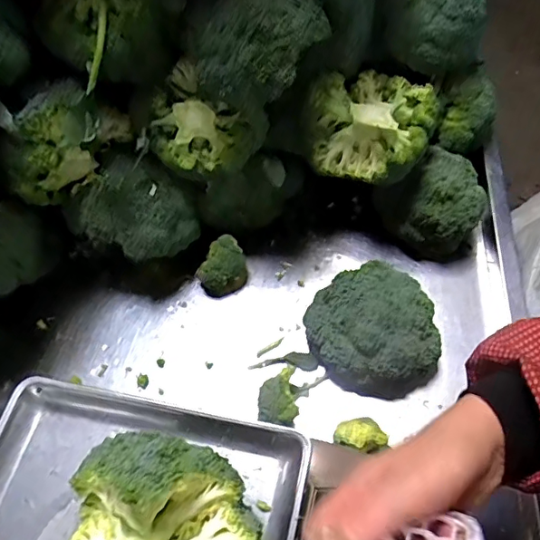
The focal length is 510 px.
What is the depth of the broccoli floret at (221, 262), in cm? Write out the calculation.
Endpoints: (212, 242), (241, 288)
Physical span ~ 6.3 cm
Apparent span = sqrt((241 - 212)**2 + (288 - 242)**2) = 54 px
Distance from the camera = focal length * physical span / apparent span = 510 * 6.3 / 54 = 59.5 cm
